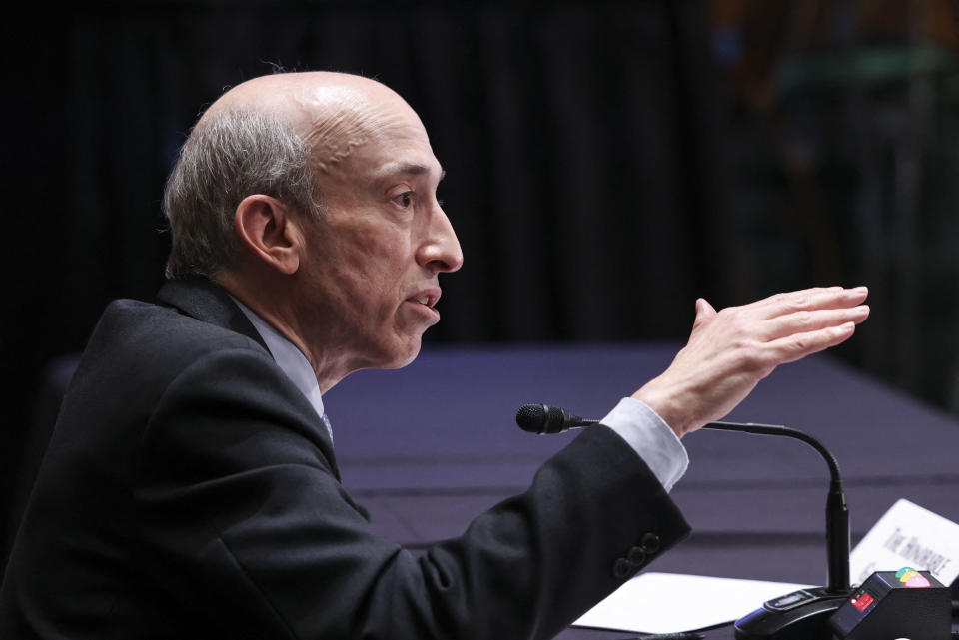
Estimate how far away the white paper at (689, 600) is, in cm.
498.5
